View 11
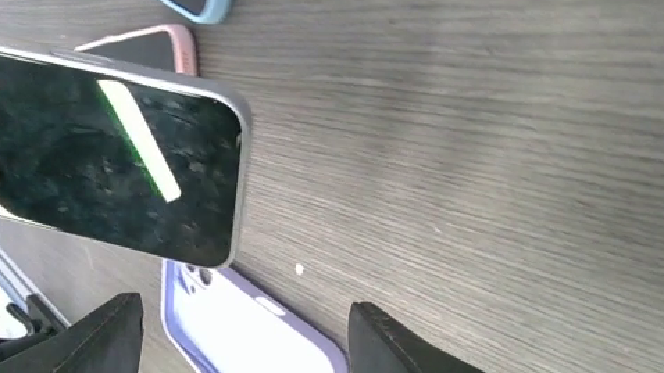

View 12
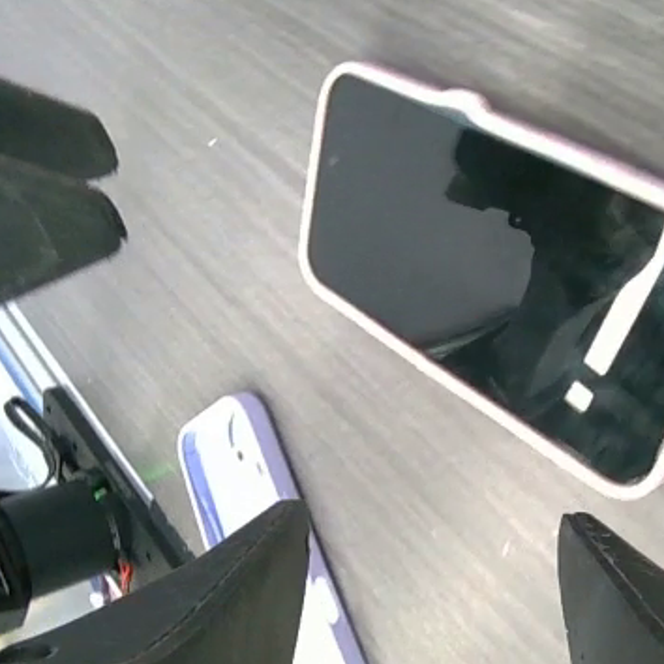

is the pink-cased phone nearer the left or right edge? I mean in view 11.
Left
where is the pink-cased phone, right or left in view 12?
Right
